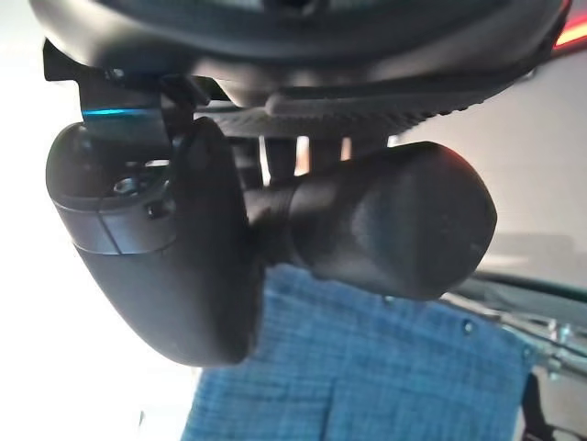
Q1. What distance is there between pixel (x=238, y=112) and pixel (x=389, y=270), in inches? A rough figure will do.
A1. 2 in

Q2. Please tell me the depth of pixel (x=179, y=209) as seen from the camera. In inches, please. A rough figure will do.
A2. 2 in

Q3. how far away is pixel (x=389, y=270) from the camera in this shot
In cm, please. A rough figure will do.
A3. 6 cm

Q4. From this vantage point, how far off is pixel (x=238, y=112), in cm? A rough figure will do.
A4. 7 cm

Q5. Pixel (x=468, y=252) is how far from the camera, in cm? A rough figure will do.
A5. 7 cm

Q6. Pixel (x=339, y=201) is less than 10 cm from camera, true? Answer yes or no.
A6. Yes

